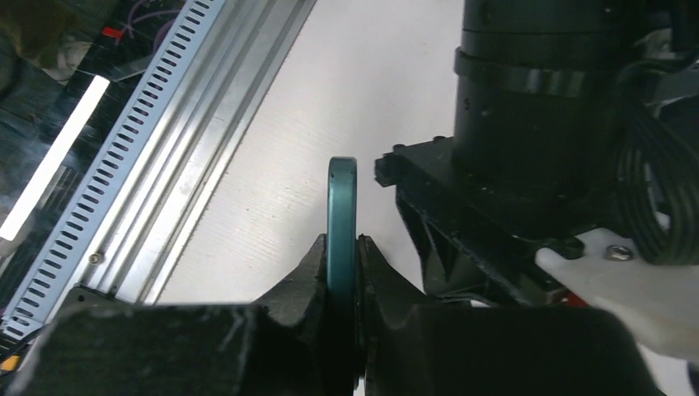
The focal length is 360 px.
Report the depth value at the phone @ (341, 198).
3.7 in
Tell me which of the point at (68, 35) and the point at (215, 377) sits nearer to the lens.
The point at (215, 377)
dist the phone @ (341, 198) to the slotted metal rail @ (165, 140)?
14.5 in
